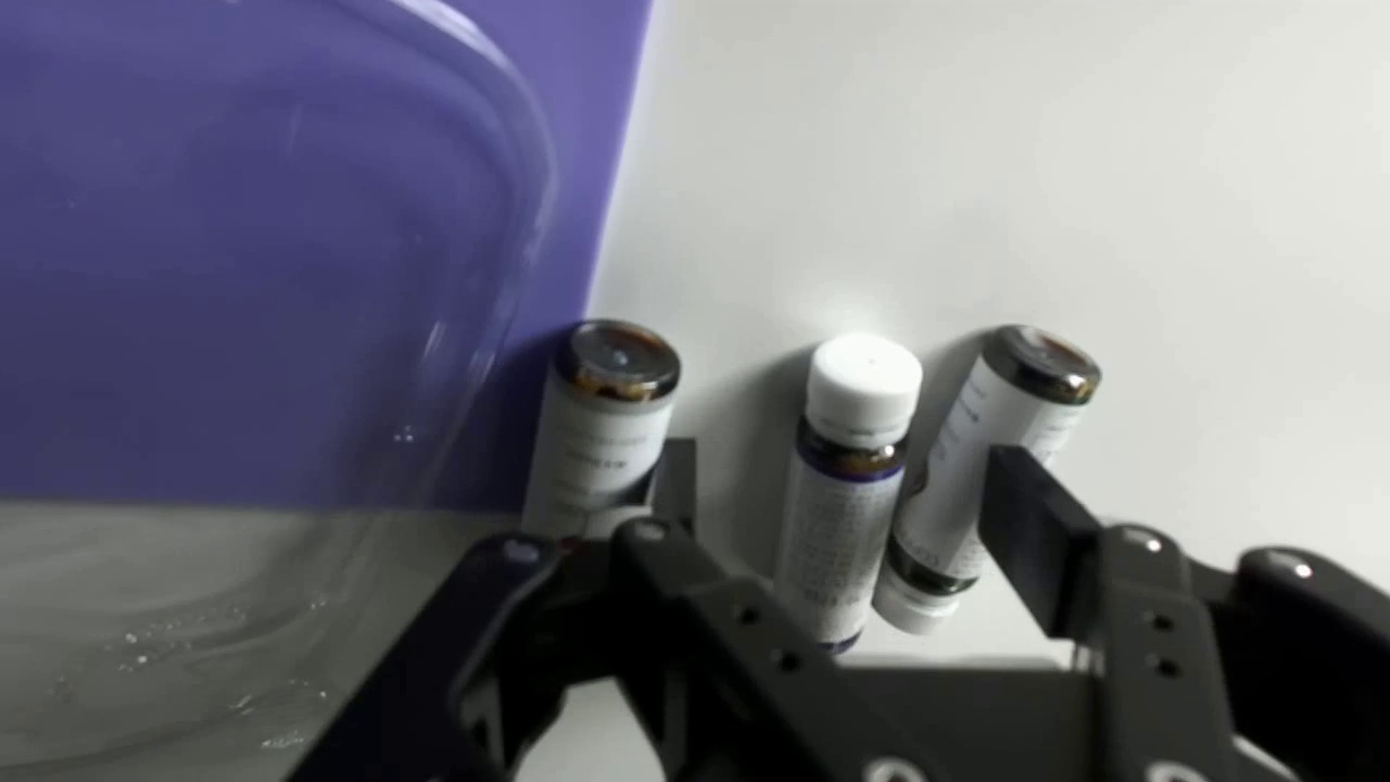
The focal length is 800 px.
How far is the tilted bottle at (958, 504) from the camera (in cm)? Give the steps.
Real span ≈ 8.1 cm
Edges: (888, 622), (1058, 338)
Span in pixels = √((1058 - 888)² + (622 - 338)²) = 331 px
Depth = focal length × real span / span in pixels = 800 × 8.1 / 331 = 19.6 cm
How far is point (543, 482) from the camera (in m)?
0.15
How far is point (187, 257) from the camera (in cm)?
13.2
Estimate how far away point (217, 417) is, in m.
0.15
